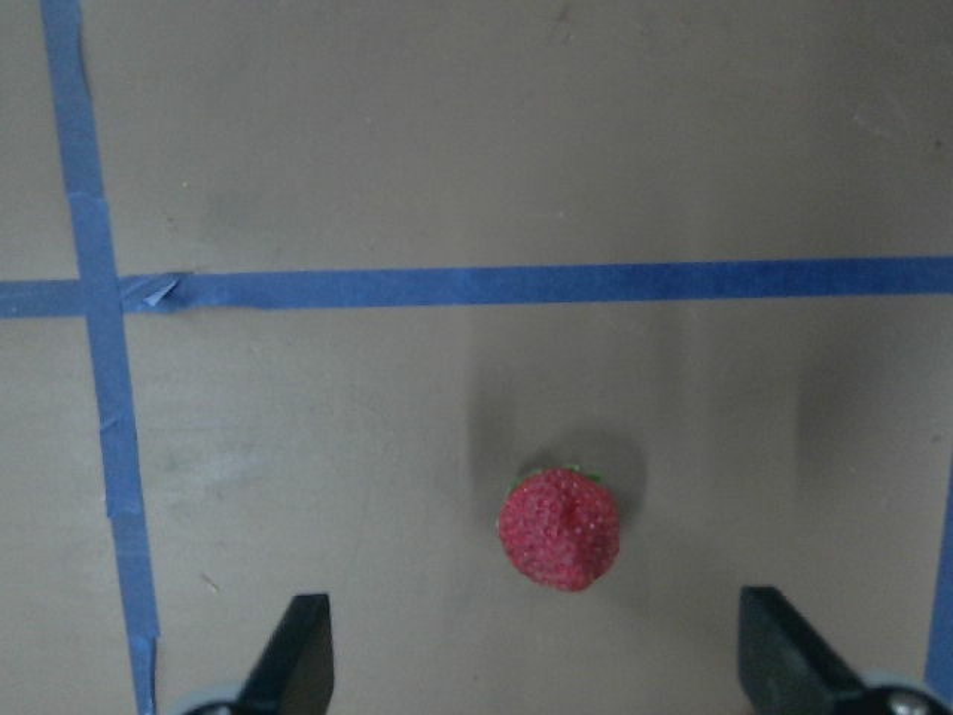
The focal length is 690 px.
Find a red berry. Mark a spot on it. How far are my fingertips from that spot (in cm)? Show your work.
Where the fingertips would meet: at (531, 608), depth ≈ 16.0 cm
Red berry: at (557, 528), depth ≈ 16.9 cm
Ahead = object depth - fingertip depth = 16.9 - 16.0 = 0.9 cm
Right of the fingertips ≈ 0.7 cm
Down from the fingertips ≈ -1.7 cm
Distance = √(ahead² + right² + down²) = √(0.9² + 0.7² + (-1.7)²) = 2.0 cm
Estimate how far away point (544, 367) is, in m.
0.188
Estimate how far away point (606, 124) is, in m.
0.176
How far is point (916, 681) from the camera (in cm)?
20.6
